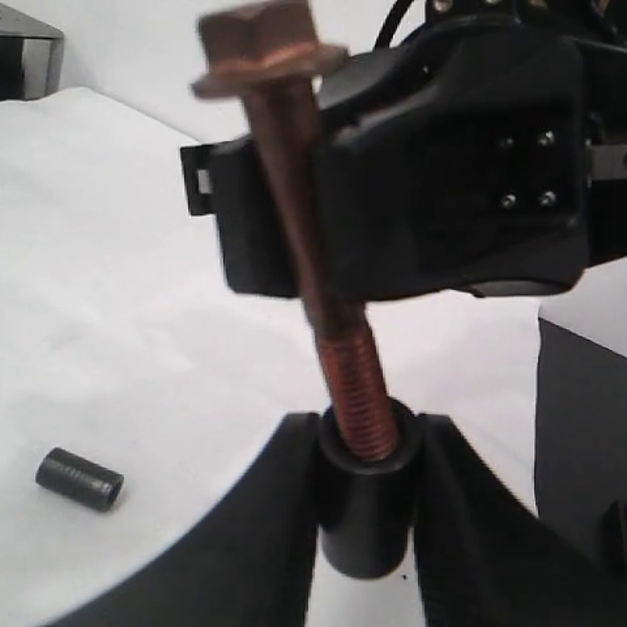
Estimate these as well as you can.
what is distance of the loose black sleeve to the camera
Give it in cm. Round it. Its depth is about 29 centimeters.
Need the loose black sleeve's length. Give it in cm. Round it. Estimated 4 centimeters.
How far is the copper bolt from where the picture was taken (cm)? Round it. I'd estimate 9 centimeters.
